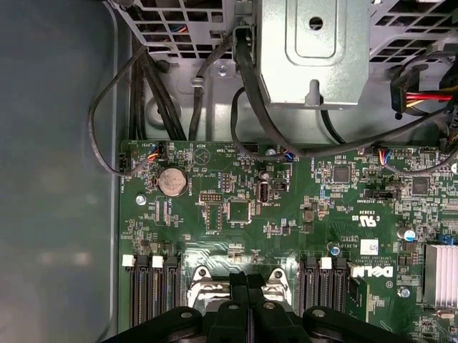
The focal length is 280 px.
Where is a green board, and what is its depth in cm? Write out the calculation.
Position in the image: (320, 205)
Edge pixels: (120, 212), (423, 248)
Size in the image = √((423 - 120)² + (248 - 212)²) = 305 px
Physical size ≈ 22.6 cm
Distance from the camera = focal length · physical size / size in the image = 280 · 22.6 / 305 = 20.7 cm
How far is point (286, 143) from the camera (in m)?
0.164
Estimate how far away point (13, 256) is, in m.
0.110
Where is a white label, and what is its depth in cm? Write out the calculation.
Position in the image: (369, 246)
Edge pixels: (360, 247), (378, 247)
Size in the image = 378 - 360 = 18 px
Physical size ≈ 1.3 cm
Distance from the camera = focal length · physical size / size in the image = 280 · 1.3 / 18 = 20.2 cm
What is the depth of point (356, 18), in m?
0.124
